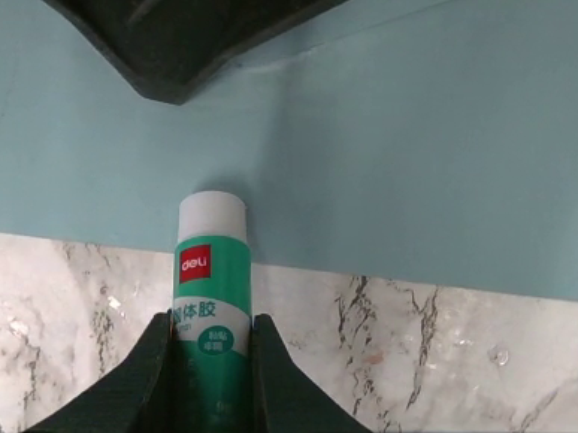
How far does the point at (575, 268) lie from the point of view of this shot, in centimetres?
That's 16 cm.
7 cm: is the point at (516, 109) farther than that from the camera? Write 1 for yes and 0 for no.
1
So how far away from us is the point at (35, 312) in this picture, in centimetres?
I'd estimate 18 cm.
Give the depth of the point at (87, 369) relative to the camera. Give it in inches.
Around 7 in.
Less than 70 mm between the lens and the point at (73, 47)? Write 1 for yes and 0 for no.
0
